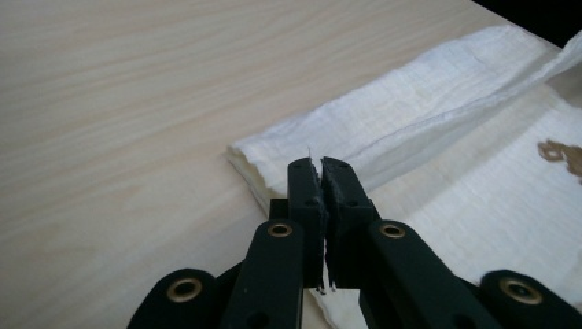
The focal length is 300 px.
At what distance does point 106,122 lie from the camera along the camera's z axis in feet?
0.611

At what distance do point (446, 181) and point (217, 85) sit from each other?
0.170 metres

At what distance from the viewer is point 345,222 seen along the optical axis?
0.254ft

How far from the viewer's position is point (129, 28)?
24.8 cm

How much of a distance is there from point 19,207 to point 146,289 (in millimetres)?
81

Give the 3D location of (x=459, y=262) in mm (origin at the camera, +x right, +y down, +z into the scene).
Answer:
(90, 53, 159)

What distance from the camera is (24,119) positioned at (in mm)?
181

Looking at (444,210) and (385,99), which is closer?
(444,210)

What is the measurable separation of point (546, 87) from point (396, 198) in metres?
0.212

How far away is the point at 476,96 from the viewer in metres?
0.241

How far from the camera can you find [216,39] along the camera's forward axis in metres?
0.252

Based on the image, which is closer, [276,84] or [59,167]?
[59,167]

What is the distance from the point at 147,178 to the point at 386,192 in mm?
139

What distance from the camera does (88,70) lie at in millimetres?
212

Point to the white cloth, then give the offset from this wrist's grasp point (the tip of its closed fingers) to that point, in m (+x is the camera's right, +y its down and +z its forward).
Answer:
(439,103), offset (0.107, -0.055, 0.118)

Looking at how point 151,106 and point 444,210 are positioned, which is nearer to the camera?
point 444,210

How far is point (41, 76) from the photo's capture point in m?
0.203

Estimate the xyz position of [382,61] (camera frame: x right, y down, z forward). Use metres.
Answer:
(0.080, -0.091, 0.261)
